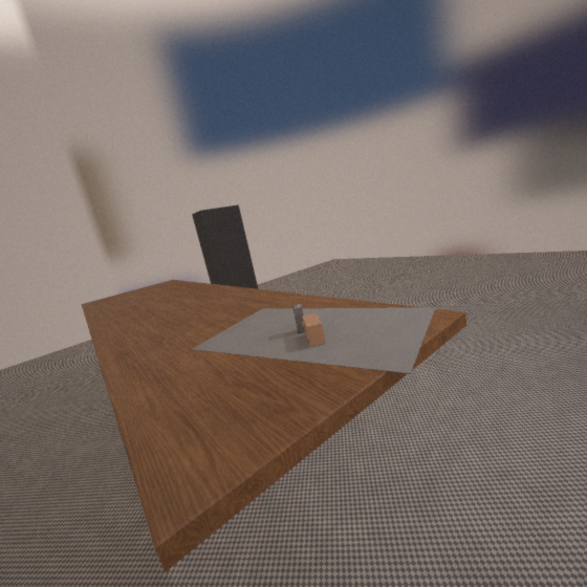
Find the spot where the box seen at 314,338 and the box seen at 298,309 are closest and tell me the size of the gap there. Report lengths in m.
0.007 metres
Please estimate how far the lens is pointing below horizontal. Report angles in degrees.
13°
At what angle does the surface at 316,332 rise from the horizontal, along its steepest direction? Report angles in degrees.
90°
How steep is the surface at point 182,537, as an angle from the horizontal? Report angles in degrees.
90°
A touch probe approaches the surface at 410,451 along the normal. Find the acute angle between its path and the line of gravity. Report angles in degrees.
0°
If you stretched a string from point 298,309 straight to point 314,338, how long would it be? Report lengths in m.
0.081 metres
